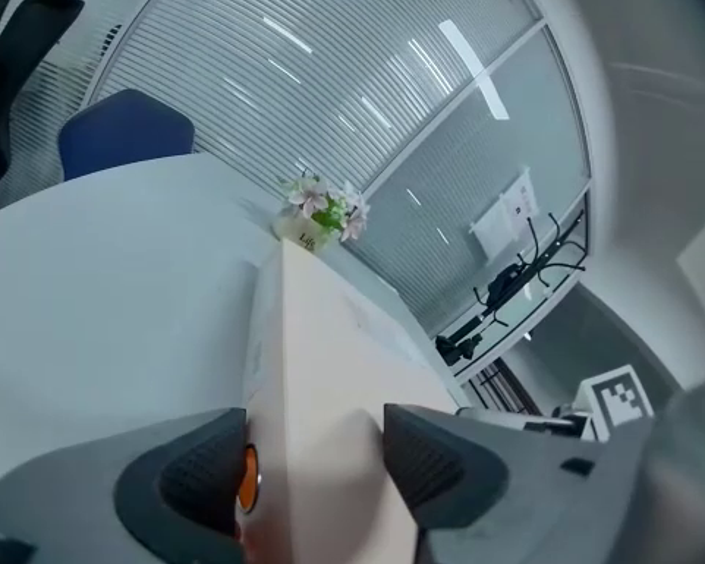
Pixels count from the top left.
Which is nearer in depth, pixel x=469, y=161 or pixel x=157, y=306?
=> pixel x=157, y=306
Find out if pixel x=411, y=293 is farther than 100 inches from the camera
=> No
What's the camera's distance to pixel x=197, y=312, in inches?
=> 6.2
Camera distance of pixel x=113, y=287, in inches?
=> 4.2
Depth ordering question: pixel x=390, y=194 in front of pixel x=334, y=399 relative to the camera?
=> No
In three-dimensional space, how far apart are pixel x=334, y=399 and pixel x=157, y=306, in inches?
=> 6.0
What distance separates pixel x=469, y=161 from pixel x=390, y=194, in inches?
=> 15.8
